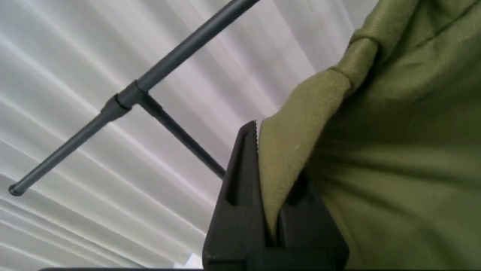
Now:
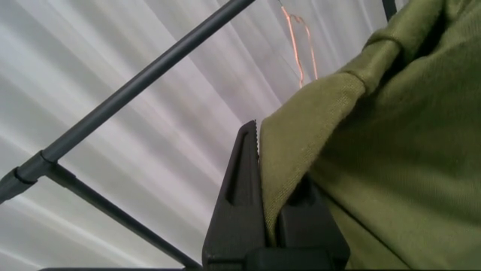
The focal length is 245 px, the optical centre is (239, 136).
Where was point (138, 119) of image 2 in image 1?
[211, 60]
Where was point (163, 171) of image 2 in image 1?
[230, 114]
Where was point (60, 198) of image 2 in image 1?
[141, 128]
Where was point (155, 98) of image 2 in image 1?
[228, 39]
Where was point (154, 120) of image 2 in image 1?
[226, 62]
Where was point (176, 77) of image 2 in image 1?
[251, 17]
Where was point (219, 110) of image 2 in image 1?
[292, 56]
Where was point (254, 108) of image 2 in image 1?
[331, 57]
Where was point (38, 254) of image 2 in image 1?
[126, 171]
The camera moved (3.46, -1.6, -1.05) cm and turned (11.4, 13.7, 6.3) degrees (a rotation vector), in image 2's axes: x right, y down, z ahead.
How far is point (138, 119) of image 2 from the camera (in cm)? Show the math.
Match in image 1: (211, 60)
Lens distortion: small
With the camera's turn undone = (211, 60) rotated by (-11.4, -13.7, -6.3) degrees = (145, 115)
Disparity in x = 145 - 138 = 7 px, too small to triangulate
Depth by eye ≈ 100.5 cm
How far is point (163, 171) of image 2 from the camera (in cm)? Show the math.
Match in image 1: (230, 114)
Lens distortion: small
With the camera's turn undone = (230, 114) rotated by (-11.4, -13.7, -6.3) degrees = (170, 168)
Disparity in x = 170 - 163 = 7 px, too small to triangulate
Depth by eye ≈ 112.2 cm
